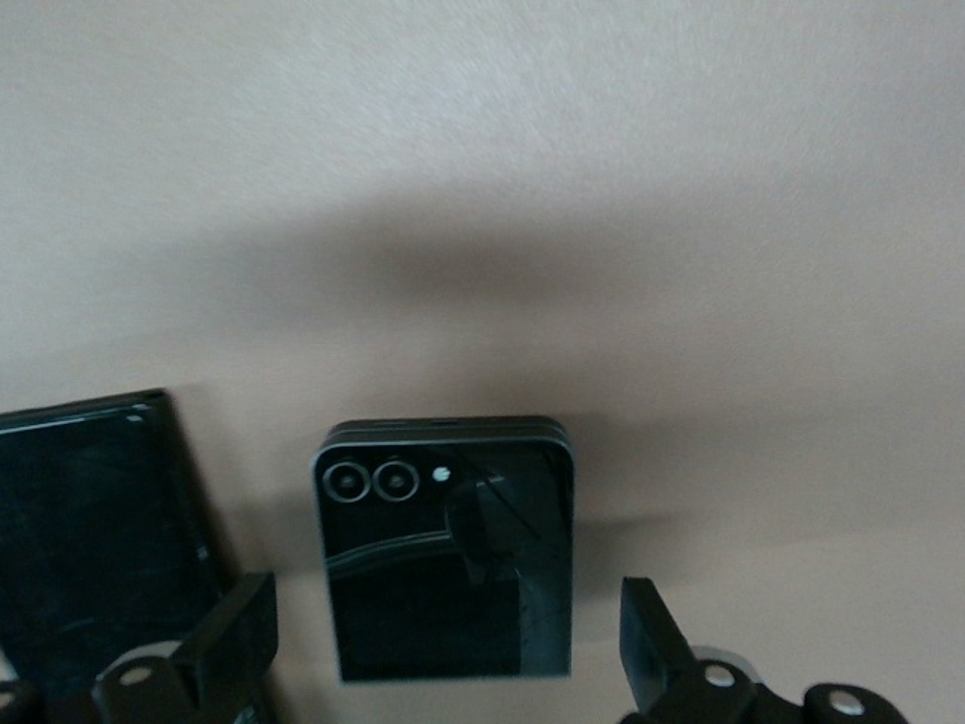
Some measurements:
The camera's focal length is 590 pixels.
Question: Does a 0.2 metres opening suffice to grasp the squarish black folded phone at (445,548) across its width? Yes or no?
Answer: Yes.

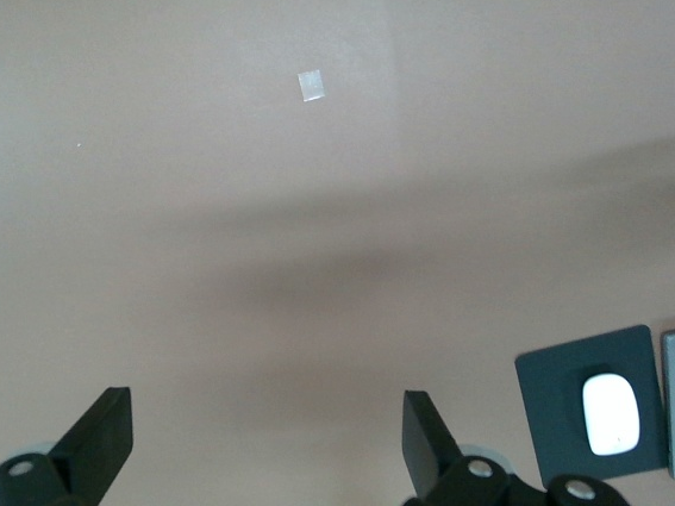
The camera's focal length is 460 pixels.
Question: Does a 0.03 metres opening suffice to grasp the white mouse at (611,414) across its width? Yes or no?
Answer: No.

